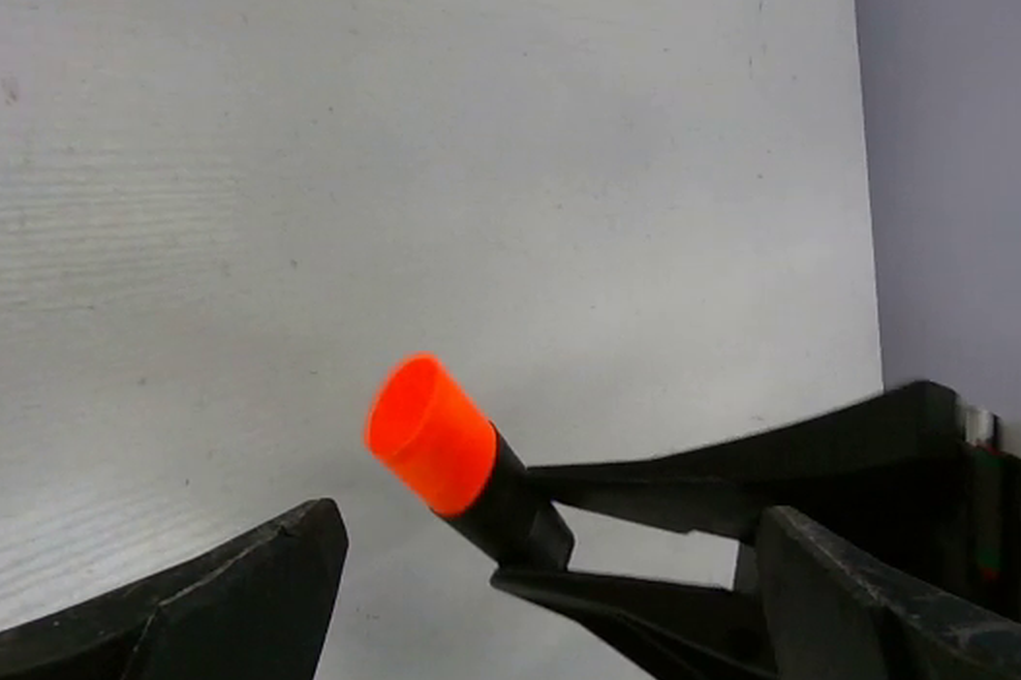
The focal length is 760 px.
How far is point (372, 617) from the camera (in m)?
0.297
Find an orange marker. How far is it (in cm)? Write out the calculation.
Pixel: (427, 429)
Endpoints: (397, 473), (469, 401)
Size in the image = √((469 - 397)² + (473 - 401)²) = 102 px
Actual size ≈ 2.5 cm
Distance from the camera = focal length · actual size / size in the image = 760 · 2.5 / 102 = 18.6 cm
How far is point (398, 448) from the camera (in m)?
0.170
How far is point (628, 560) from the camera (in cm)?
41.9
